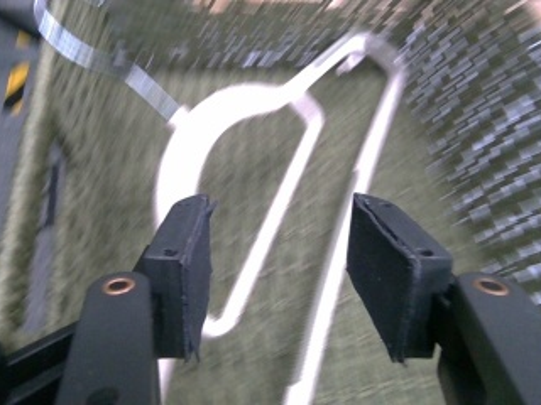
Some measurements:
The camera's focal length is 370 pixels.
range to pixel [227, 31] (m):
0.283
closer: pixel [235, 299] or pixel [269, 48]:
pixel [235, 299]
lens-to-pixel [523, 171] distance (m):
0.227
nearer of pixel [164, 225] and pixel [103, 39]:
pixel [164, 225]
